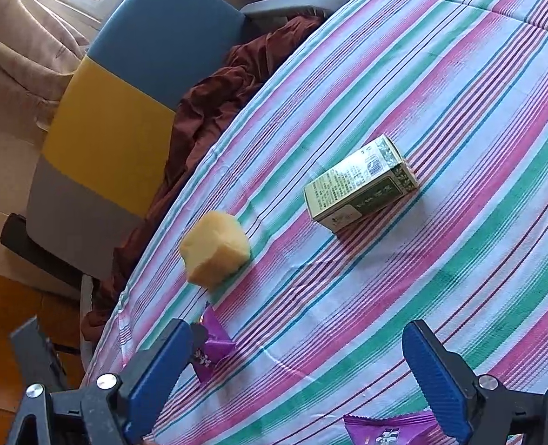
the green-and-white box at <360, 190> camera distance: 17cm
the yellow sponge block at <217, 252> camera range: 24cm
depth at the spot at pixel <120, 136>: 78cm
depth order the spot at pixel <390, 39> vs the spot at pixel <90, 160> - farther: the spot at pixel <90, 160>
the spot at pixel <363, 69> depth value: 25cm
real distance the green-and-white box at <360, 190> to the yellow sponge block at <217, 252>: 14cm
